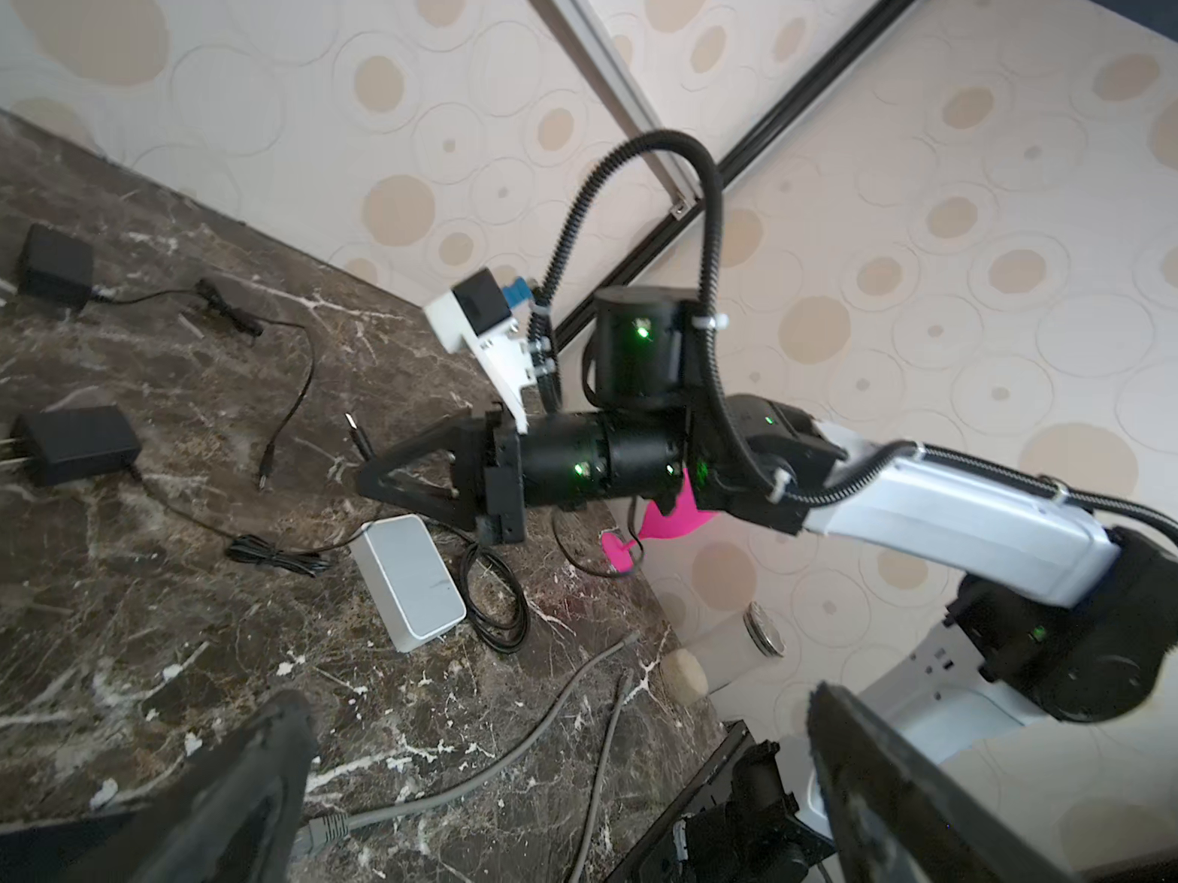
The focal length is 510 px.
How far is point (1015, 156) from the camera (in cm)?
69.1
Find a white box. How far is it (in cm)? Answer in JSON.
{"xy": [395, 552], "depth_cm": 43.6}
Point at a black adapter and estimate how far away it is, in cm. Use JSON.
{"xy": [79, 443], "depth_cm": 30.3}
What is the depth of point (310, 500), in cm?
43.0
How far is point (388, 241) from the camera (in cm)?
74.3
